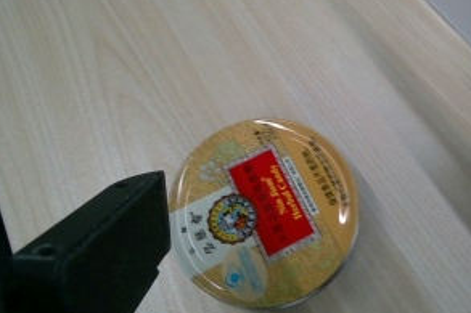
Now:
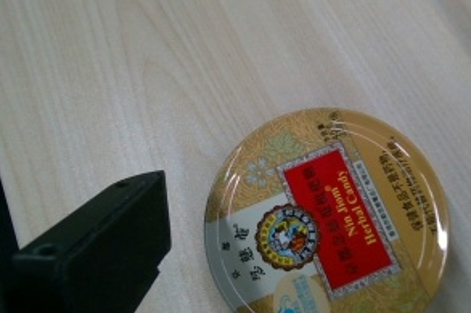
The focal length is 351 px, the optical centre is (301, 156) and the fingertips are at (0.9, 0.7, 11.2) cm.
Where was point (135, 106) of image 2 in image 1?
[112, 132]
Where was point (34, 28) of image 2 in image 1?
[25, 74]
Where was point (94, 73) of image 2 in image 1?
[76, 107]
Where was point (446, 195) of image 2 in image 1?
[360, 177]
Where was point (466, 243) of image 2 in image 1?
[378, 210]
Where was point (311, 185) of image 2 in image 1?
[250, 178]
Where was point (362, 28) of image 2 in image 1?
[296, 56]
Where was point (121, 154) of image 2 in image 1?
[100, 171]
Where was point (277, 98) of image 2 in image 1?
[228, 116]
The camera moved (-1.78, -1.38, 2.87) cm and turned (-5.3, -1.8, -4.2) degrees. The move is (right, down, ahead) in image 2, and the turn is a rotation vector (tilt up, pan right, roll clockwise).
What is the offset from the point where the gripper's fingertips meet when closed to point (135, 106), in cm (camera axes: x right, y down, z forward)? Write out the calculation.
In image 1: (112, 132)
Lens distortion: small
With the camera's turn undone = (112, 132) rotated by (5.3, 1.8, 4.2) degrees = (127, 86)
Parallax in y = 86 − 106 = -20 px
Pixels from centre = 86 − 156 = -70 px
Depth = (focal length × move down − pixels from centre × move ahead) / parallax = (351 × (-1.38) − (-70) × 2.87) / (-20) = (-484.38 − (-200.9)) / (-20) = -283.48 / (-20) = 14.2 cm
Right of the camera = (x − centre x) × depth / focal length = (135 − 301) × 14.2 / 351 = -6.7 cm
Down from the camera = (y − centre y) × depth / focal length = (106 − 156) × 14.2 / 351 = -2.0 cm
From the fingertips = (right, down, depth) − fingertips = (-6.7, -2.0, 14.2) − (0.9, 0.7, 11.2) = (-7.6, -2.7, 3.0) cm
If I closed now, would that point be between the fingertips? no
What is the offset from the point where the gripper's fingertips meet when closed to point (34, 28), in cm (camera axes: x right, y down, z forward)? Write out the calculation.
In image 1: (25, 74)
Lens distortion: small
With the camera's turn undone = (25, 74) rotated by (5.3, 1.8, 4.2) degrees = (43, 21)
Parallax in x = 43 − 34 = 9 px, too small to triangulate
Depth ≈ 15.2 cm
Right of the camera ≈ -11.7 cm
Down from the camera ≈ -5.7 cm
From the fingertips = (right, down, depth) − fingertips = (-11.7, -5.7, 15.2) − (0.9, 0.7, 11.2) = (-12.6, -6.4, 4.0) cm
If I closed now, would that point be between the fingertips? no
